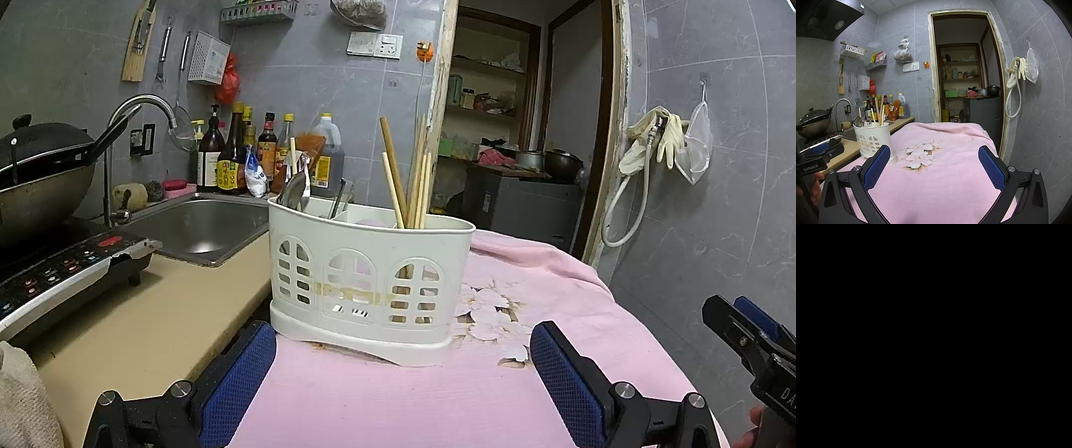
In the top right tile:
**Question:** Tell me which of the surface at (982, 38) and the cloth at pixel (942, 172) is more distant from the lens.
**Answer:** The surface at (982, 38) is the farther one.

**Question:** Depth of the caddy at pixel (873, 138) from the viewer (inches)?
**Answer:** 10.8 in or so.

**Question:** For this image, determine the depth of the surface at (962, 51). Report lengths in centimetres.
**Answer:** The surface at (962, 51) sits about 202.4 cm away.

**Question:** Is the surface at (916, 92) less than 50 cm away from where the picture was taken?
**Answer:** No.

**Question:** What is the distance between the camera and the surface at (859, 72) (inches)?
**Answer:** It's 34.3 in away.

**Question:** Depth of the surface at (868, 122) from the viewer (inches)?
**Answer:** Roughly 14.3 in from the viewpoint.

